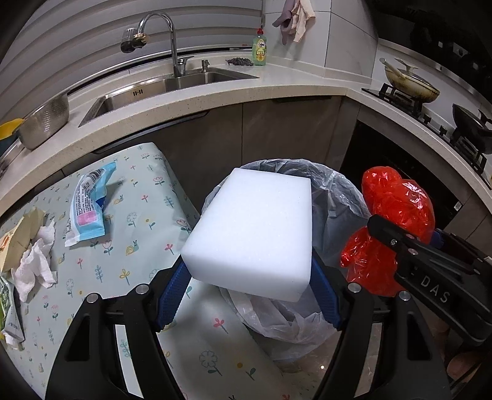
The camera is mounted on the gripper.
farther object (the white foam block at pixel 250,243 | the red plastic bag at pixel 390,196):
The red plastic bag.
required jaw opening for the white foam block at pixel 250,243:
6.7 centimetres.
